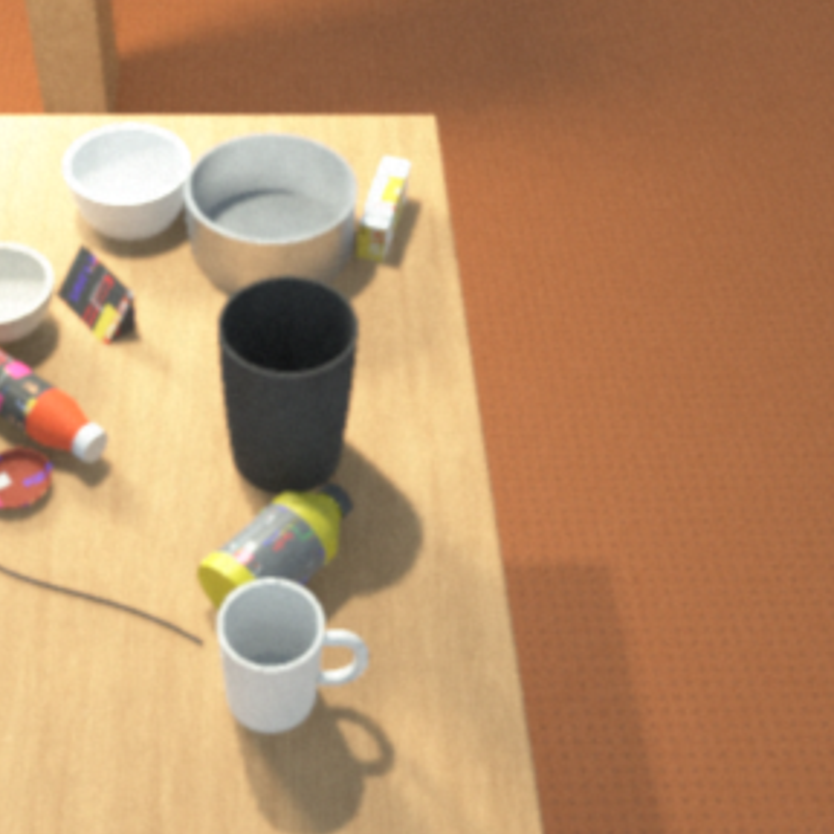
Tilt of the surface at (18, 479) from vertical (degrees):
90
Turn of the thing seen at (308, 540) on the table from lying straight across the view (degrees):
51
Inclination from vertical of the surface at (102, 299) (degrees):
38
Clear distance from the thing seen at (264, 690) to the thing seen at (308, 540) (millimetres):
7
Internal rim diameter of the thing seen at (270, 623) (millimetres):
70
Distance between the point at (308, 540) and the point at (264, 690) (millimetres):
141
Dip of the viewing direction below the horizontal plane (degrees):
49
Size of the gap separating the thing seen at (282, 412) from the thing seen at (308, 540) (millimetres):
21
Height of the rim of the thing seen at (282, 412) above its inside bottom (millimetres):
152
